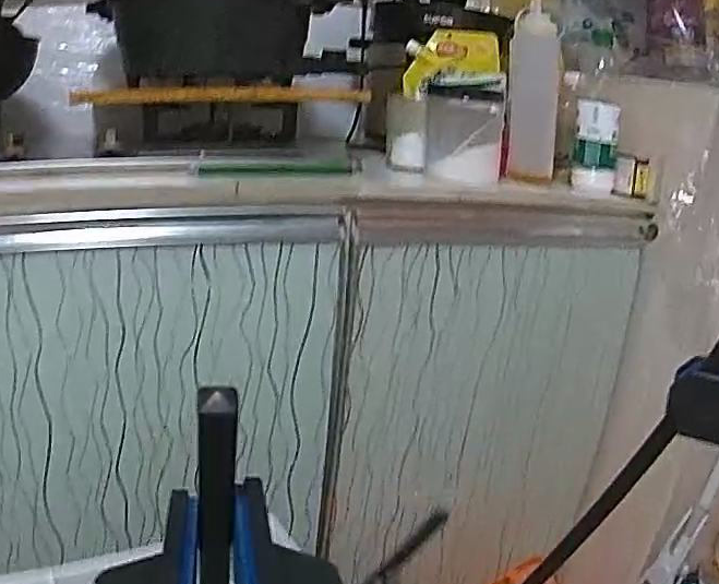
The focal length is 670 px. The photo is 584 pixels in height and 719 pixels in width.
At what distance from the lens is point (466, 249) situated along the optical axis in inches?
30.23

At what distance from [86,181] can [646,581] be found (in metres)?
0.883

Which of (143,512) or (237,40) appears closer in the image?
(143,512)

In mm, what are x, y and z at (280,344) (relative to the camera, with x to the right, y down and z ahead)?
(-87, 58, 741)

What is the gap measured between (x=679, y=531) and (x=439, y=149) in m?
0.598

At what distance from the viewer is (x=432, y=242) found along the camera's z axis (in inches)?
29.55

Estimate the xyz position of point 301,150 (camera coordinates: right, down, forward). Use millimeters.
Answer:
(-77, -200, 929)

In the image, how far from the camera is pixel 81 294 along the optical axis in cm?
65.3

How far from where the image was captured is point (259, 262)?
2.314 ft

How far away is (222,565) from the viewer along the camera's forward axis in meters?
0.104

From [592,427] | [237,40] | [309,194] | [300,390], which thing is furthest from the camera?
[592,427]

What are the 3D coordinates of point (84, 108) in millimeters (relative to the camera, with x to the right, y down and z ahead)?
(-484, -344, 1114)

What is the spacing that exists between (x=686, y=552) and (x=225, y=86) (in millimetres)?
866

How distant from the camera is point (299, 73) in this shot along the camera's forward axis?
35.82 inches

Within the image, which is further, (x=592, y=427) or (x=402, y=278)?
(x=592, y=427)

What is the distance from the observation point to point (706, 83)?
2.434 ft

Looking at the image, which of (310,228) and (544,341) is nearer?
(310,228)

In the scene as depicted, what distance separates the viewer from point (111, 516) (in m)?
0.742

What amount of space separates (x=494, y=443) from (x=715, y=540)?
1.296ft

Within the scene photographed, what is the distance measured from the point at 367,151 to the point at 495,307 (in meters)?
0.354

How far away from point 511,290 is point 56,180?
1.762 feet

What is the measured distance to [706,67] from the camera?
2.476 feet

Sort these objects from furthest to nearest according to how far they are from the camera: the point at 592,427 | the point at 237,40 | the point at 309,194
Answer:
the point at 592,427 > the point at 237,40 > the point at 309,194
